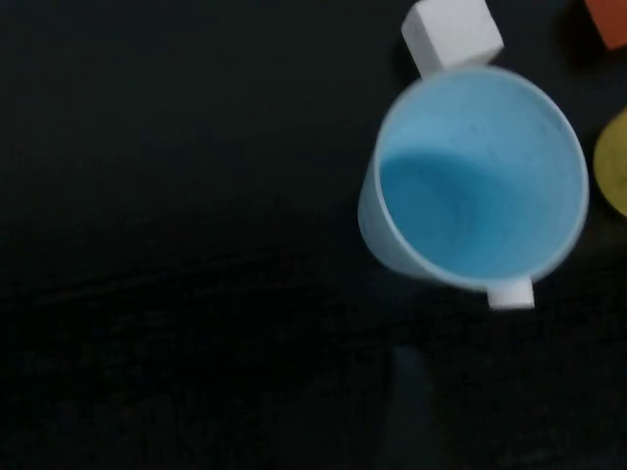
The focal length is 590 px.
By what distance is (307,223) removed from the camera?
310 millimetres

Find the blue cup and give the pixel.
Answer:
(480, 176)

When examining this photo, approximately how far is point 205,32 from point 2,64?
0.105 meters

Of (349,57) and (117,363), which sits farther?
(349,57)

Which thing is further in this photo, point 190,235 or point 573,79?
point 573,79

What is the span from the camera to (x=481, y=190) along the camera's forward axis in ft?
0.965

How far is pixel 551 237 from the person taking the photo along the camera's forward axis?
0.792ft

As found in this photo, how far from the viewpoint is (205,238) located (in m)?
0.302

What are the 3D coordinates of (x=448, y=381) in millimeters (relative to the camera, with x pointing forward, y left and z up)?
(302, -67, -71)

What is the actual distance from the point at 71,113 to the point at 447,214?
202 mm

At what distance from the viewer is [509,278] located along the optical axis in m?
0.231

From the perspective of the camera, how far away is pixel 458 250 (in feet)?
1.007

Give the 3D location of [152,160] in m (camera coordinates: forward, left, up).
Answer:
(0.308, 0.084, 0.042)

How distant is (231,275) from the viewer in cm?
30.0

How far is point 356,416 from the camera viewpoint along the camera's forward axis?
0.292m

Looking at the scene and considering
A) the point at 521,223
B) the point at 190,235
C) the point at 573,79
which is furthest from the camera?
the point at 573,79

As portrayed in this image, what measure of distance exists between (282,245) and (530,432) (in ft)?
0.512

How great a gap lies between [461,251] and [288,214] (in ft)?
0.298
